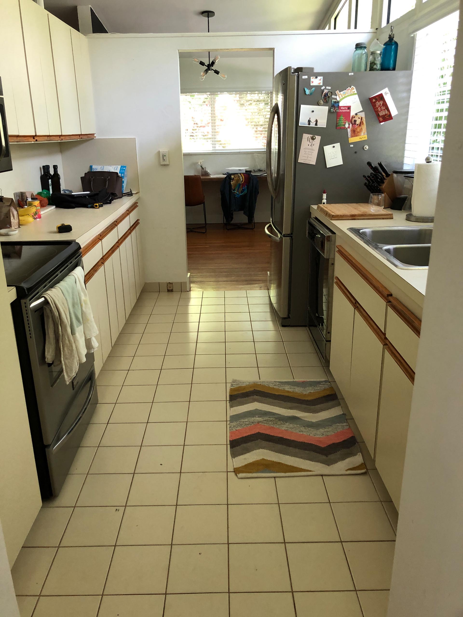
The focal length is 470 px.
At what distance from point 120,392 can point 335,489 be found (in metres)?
1.30

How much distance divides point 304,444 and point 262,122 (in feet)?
20.8

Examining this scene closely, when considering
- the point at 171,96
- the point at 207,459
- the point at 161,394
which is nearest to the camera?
the point at 207,459

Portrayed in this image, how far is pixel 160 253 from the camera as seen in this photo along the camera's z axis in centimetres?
428

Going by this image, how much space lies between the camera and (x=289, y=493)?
1875 mm

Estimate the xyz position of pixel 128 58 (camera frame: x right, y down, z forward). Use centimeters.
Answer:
(-82, -199, 377)

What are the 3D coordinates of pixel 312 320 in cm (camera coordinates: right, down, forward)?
(55, 8, 323)

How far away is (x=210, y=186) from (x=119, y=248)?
4449mm

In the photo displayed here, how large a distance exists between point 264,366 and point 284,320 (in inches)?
26.8

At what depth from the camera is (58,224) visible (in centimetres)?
265

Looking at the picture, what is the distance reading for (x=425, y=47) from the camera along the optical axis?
9.28ft

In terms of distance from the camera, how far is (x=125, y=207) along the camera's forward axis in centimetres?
353

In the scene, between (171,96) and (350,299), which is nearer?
(350,299)

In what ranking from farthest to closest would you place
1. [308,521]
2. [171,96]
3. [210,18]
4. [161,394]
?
[210,18] → [171,96] → [161,394] → [308,521]

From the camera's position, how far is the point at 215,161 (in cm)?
752

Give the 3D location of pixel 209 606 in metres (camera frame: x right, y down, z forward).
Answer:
(-0.06, 0.89, 1.42)

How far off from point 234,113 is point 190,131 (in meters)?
0.74

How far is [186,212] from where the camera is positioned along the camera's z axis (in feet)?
24.7

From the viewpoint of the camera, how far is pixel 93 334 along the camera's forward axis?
206cm

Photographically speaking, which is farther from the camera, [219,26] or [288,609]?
[219,26]

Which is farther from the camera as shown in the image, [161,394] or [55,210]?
[55,210]

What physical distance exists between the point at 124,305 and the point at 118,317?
0.83 ft

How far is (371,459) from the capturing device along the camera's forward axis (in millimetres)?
2074
